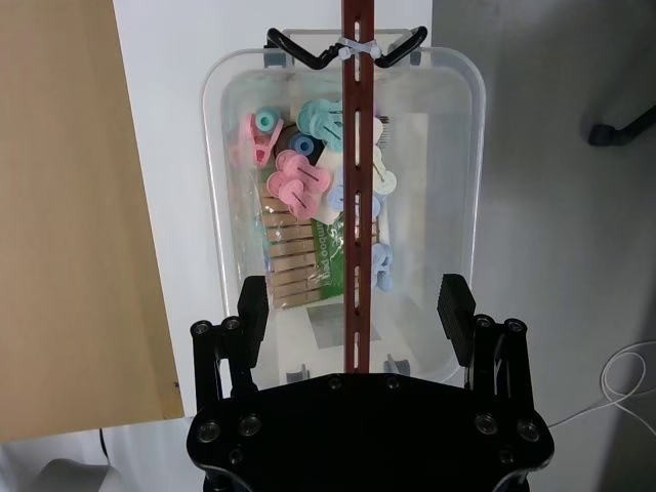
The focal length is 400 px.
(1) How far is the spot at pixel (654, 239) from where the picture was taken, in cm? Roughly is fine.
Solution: Approximately 123 cm.
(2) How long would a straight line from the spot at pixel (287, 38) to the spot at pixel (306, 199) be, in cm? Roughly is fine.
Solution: Approximately 17 cm.
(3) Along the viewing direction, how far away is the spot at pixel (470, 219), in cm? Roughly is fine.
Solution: 31 cm from the camera.
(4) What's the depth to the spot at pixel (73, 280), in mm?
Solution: About 463 mm.
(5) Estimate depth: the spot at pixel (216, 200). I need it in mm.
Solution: Around 277 mm.
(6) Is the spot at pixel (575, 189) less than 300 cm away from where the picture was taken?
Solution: Yes.
